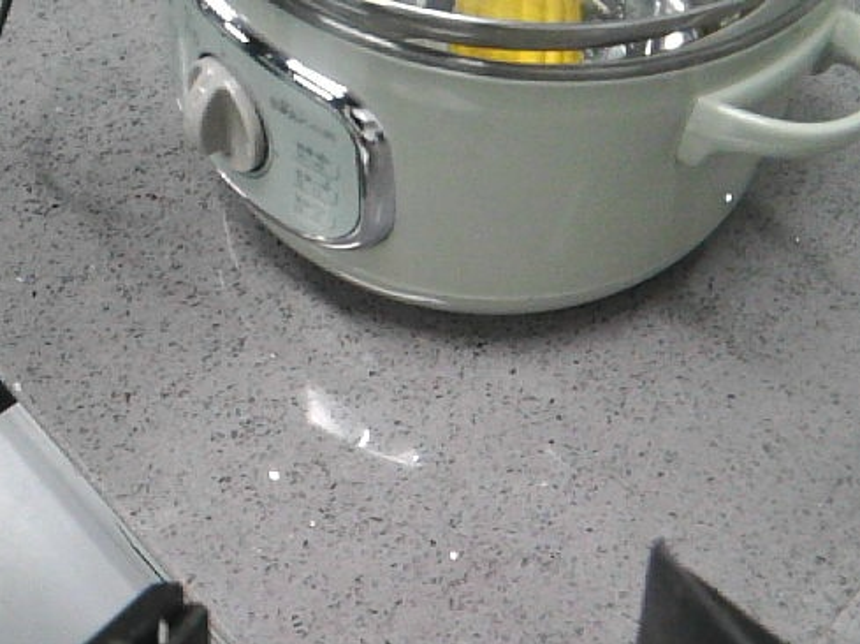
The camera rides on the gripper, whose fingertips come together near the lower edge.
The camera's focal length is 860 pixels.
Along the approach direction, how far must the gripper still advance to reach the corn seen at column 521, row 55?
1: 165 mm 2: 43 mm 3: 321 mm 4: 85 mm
1
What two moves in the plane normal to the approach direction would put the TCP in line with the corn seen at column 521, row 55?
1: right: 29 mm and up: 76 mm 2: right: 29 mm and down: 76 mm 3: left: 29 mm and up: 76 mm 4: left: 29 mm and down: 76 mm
1
